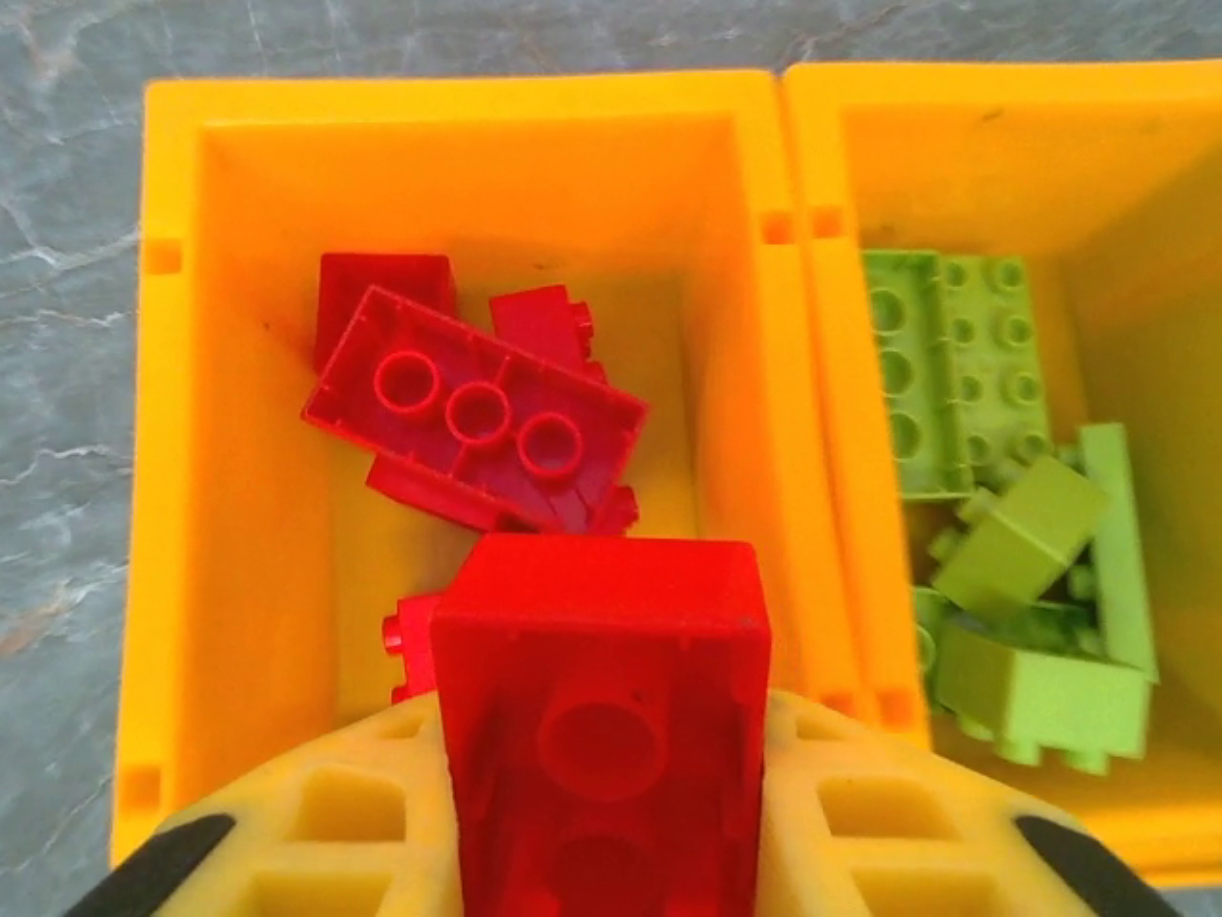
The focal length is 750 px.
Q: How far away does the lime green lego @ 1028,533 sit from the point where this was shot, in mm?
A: 168 millimetres or so.
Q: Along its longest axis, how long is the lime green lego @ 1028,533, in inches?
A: Estimated 1.7 inches.
